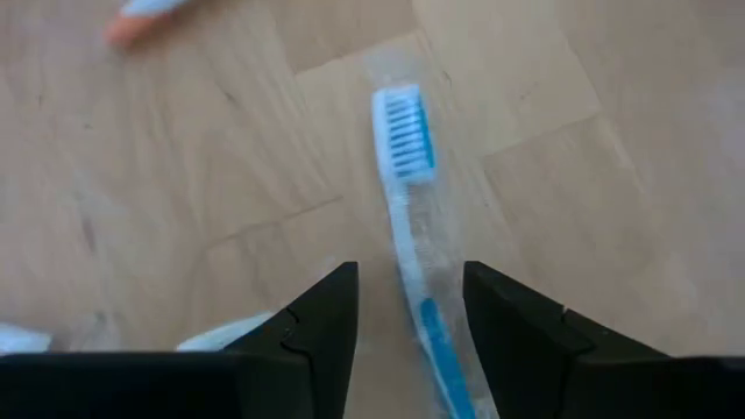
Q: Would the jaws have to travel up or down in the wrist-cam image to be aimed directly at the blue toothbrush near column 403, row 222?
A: up
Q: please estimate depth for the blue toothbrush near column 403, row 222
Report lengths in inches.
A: 4.6
